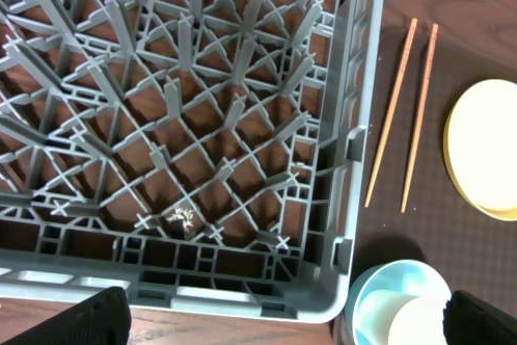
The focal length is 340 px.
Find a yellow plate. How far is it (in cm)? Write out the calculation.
Pixel: (500, 147)
Edges: (500, 80), (500, 218)
Apparent size = 218 - 80 = 138 px
True size: about 18.2 cm
Depth = focal length * true size / apparent size = 340 * 18.2 / 138 = 44.8 cm
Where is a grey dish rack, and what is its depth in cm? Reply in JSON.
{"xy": [44, 247], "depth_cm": 28.8}
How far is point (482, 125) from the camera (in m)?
0.445
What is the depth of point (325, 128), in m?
0.360
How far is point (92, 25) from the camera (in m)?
0.319
